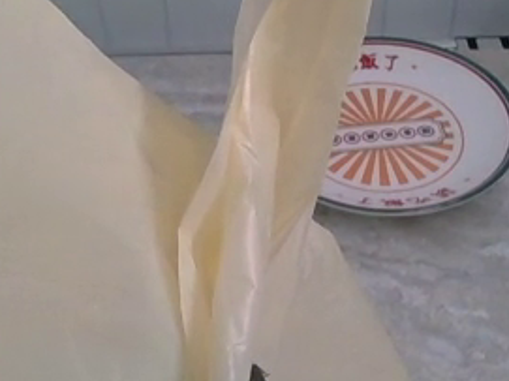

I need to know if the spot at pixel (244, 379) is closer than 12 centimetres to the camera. yes
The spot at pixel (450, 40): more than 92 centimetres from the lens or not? no
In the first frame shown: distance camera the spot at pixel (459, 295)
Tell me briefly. About 47.1 centimetres from the camera.
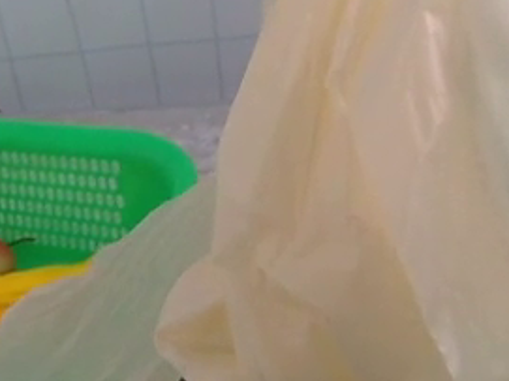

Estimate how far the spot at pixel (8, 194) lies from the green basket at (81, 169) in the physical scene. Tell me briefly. About 6.2 centimetres.
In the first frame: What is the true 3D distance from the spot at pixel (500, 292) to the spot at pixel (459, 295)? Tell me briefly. Roughly 2.6 centimetres.
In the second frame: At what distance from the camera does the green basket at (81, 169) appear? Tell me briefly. That's 46.8 centimetres.
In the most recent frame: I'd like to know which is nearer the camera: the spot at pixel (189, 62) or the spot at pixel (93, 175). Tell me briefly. Looks like the spot at pixel (93, 175).
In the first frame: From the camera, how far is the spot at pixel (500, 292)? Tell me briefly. The depth is 47.2 centimetres.
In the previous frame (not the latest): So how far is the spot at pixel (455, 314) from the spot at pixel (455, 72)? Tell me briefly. Looks like 22.0 centimetres.
